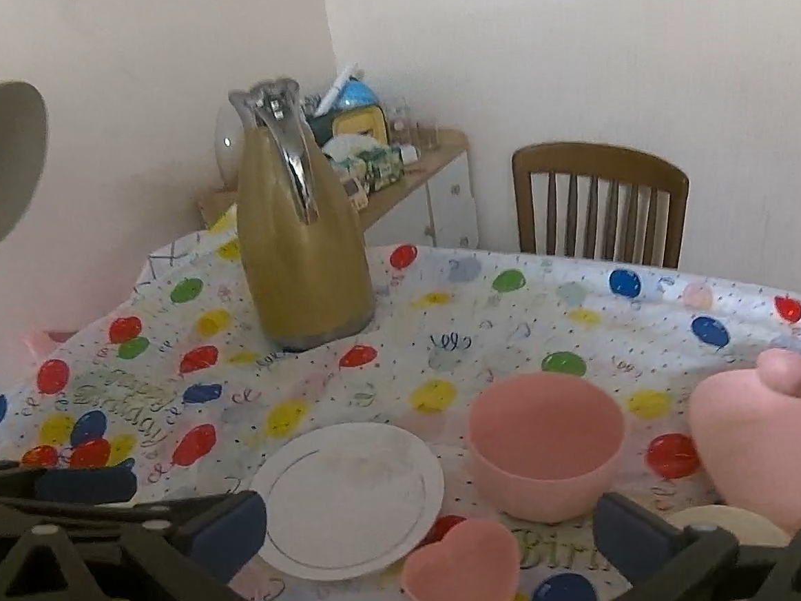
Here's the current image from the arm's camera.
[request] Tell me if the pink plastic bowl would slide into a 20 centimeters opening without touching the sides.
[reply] Yes
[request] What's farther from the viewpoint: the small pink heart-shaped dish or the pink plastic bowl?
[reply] pink plastic bowl
